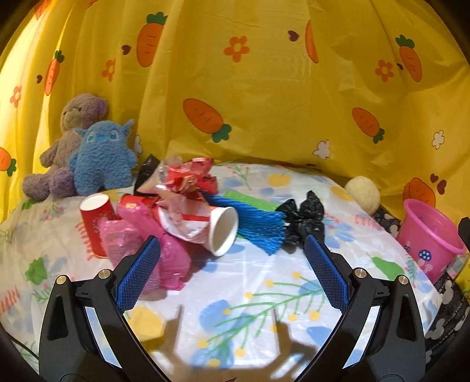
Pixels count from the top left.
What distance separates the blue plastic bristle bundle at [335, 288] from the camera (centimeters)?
6 cm
